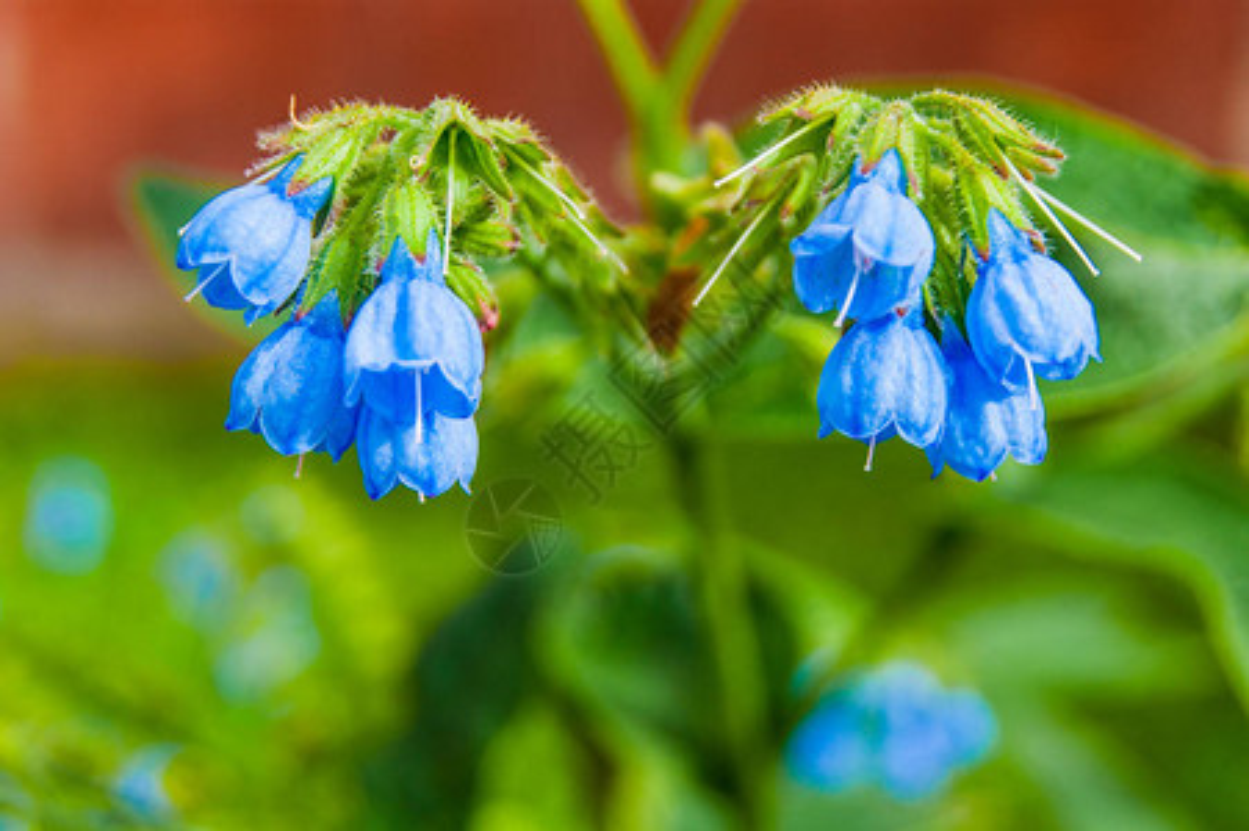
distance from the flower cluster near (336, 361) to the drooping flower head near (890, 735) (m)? The distance is about 0.150 m.
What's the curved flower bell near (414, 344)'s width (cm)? That'd be about 1.1 cm.
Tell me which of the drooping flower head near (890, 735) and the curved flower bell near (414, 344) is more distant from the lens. The drooping flower head is further.
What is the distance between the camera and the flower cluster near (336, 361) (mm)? Looks like 201 mm.
